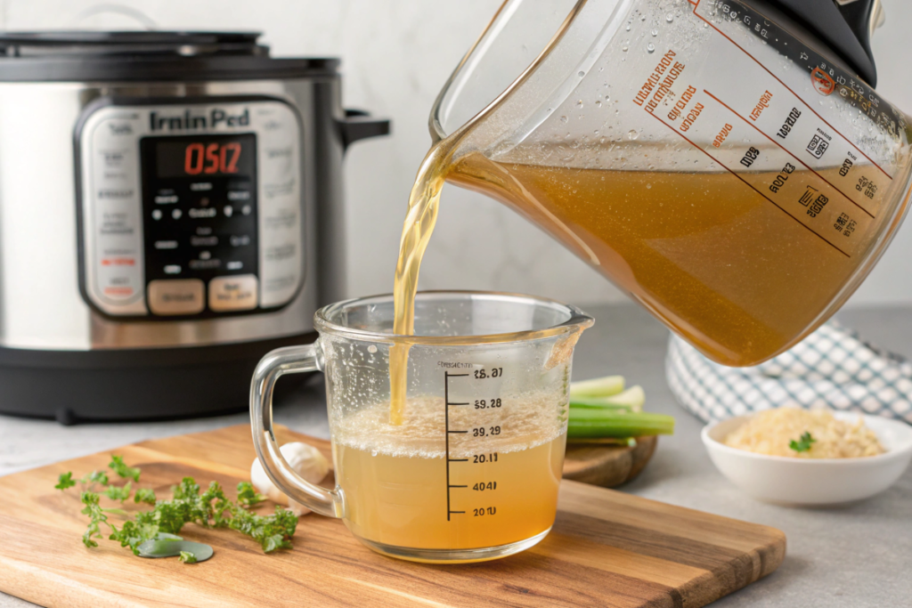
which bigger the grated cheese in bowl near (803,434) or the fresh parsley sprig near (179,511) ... the fresh parsley sprig
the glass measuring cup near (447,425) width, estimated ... 0.11 metres
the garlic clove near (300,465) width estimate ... 0.03 metres
